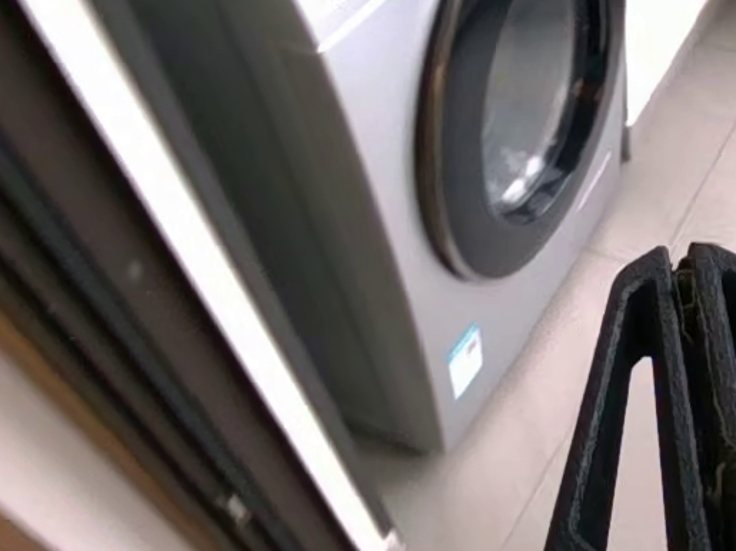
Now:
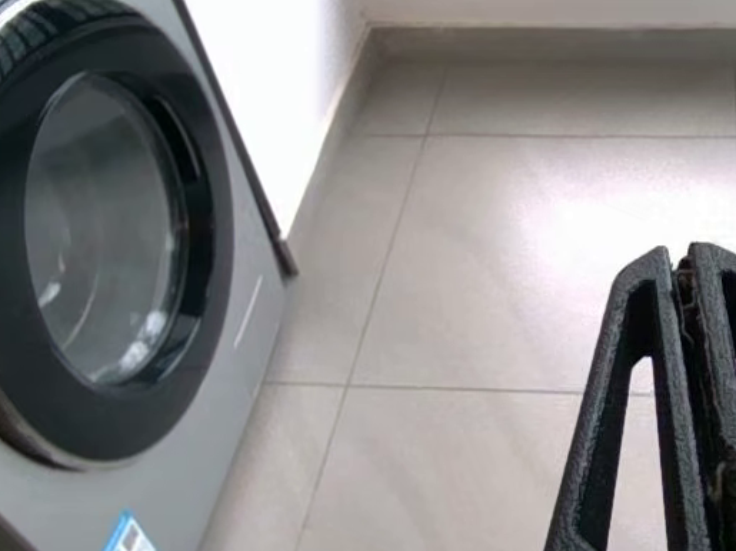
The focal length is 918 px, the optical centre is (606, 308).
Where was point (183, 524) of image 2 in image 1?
[504, 349]
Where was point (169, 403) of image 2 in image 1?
[529, 242]
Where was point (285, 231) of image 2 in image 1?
[631, 119]
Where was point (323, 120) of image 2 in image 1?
[690, 24]
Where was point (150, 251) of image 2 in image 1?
[543, 104]
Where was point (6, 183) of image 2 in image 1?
[488, 24]
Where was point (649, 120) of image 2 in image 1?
out of view
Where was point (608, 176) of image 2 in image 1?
out of view
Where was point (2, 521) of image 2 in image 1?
[406, 301]
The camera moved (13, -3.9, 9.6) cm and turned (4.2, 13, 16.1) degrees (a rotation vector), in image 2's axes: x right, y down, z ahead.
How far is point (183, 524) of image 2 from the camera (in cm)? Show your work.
Same point in image 1: (504, 349)
Lens distortion: small
With the camera's turn undone = (504, 349) rotated by (-4.2, -13, -16.1) degrees = (312, 479)
Parallax in x = 312 - 183 = 129 px
Pixels from centre = 312 - 606 = -294 px
Depth = (focal length · move right - pixels from centre · move ahead) / parallax = (918 · 13 - (-294) · 9.6) / 129 = (11934 - (-2822.4)) / 129 = 14756.4 / 129 = 114.4 cm
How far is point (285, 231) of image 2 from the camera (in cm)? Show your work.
Same point in image 1: (631, 119)
Lens distortion: small
With the camera's turn undone = (631, 119) rotated by (-4.2, -13, -16.1) degrees = (379, 214)
Parallax in x = 379 - 285 = 94 px
Pixels from centre = 379 - 606 = -227 px
Depth = (focal length · move right - pixels from centre · move ahead) / parallax = (918 · 13 - (-227) · 9.6) / 94 = (11934 - (-2179.2)) / 94 = 14113.2 / 94 = 150.1 cm
